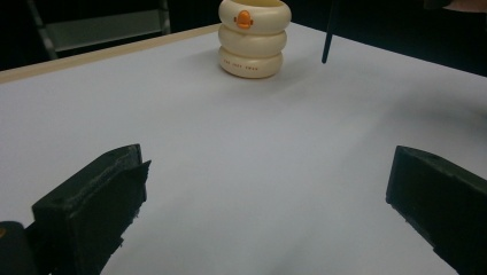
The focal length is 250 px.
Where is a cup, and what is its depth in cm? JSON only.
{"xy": [256, 20], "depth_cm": 31.8}
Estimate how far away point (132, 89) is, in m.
0.328
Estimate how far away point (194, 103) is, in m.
0.315
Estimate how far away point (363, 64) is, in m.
0.460
